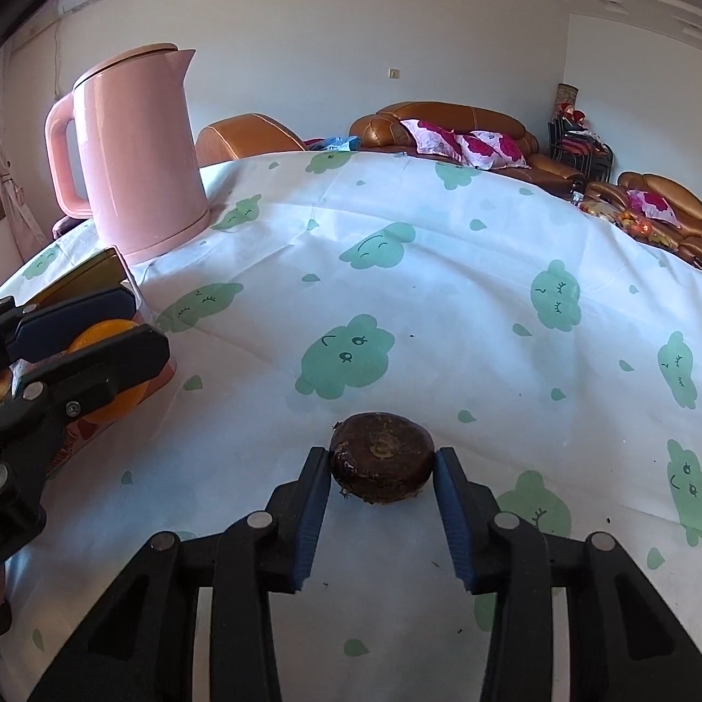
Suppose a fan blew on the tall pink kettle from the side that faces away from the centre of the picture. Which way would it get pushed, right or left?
right
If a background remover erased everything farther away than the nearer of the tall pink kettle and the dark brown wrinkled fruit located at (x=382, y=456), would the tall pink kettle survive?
no
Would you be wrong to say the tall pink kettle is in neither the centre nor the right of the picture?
no
